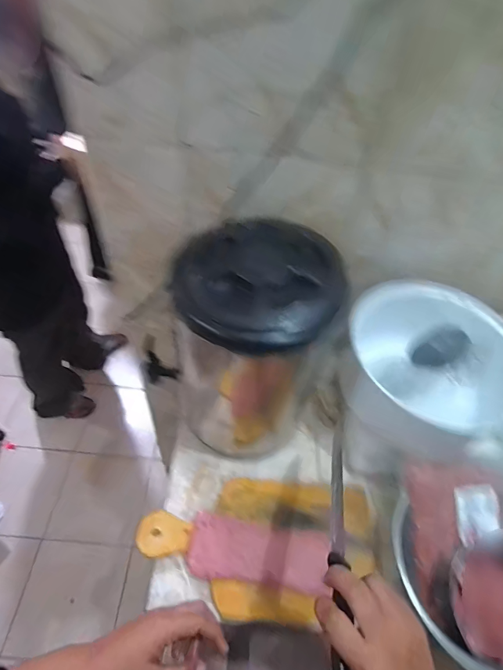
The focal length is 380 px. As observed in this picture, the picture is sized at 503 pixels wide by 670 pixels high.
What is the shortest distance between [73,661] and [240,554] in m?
0.238

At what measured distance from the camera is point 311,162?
49.7 cm

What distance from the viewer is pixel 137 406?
163.6 centimetres

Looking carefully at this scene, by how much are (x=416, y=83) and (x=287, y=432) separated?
1.726 ft

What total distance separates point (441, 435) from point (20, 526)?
1.437 m

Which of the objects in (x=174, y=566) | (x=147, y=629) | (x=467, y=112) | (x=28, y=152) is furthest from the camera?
(x=28, y=152)

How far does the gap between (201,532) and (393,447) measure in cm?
32.1

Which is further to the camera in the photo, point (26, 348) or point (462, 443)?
point (26, 348)

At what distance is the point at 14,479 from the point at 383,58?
1684 mm

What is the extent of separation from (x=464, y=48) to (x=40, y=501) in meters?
1.686

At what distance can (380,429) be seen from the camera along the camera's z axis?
62.1cm

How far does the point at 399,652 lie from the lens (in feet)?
1.013

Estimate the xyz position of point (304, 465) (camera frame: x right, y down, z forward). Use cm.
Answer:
(9.1, 22.6, 66.0)

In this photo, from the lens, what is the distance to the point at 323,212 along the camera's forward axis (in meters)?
0.568

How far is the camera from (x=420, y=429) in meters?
0.583

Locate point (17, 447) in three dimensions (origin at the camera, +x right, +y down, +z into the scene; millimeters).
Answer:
(-924, 445, 1508)

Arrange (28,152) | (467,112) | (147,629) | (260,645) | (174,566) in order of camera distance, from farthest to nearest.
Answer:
(260,645) > (28,152) > (174,566) > (467,112) > (147,629)

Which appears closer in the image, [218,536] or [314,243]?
[314,243]

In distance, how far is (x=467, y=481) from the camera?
55.8 cm

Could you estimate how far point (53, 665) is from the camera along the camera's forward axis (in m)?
0.372

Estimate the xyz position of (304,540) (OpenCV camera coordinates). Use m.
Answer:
(0.078, 0.304, 0.565)

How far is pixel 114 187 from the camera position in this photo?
542mm

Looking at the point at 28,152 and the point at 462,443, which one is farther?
the point at 28,152
